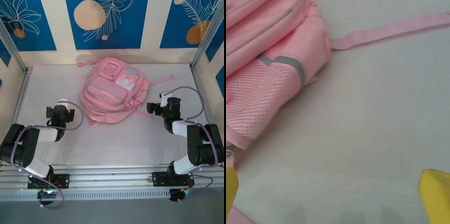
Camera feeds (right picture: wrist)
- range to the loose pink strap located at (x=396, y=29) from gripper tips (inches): 9.4
